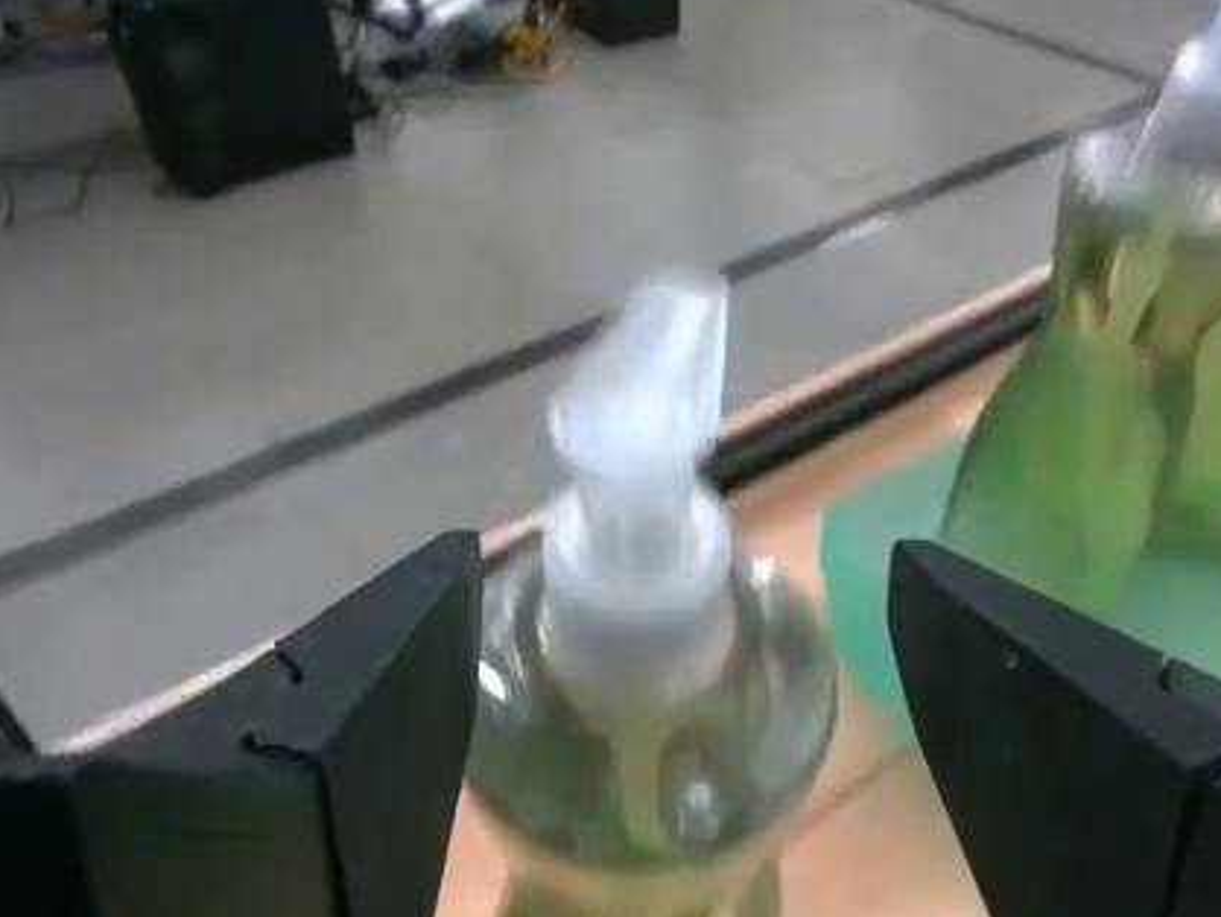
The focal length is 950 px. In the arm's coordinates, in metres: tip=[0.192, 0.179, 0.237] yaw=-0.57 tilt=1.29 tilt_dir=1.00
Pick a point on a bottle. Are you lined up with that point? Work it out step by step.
Bottle: pixel (647, 725)
Going straight down, the gripper lands at: (685, 703)
Offset right in the picture ≈ -0.005 m
Offset up in the picture ≈ 0.000 m
Picture right, in the arm's axes = (cos(yaw), sin(yaw)) = (cos(-0.57), sin(-0.57)) = (0.842, -0.540)
Picture up, in the arm's axes = (-sin(yaw), cos(yaw)) = (0.540, 0.842)
Move = offset right * picture right + offset up * picture up = -0.005 * (0.842, -0.540) + 0.000 * (0.540, 0.842) = (-0.004, 0.003) m
New position = tip + move = (0.192, 0.179) + (-0.004, 0.003) = (0.188, 0.182) m
Distance to move = sqrt((-0.004)^2 + 0.003^2) = 0.005 m
Lined up (within 0.02 m)? 0.005 < 0.02, so yes
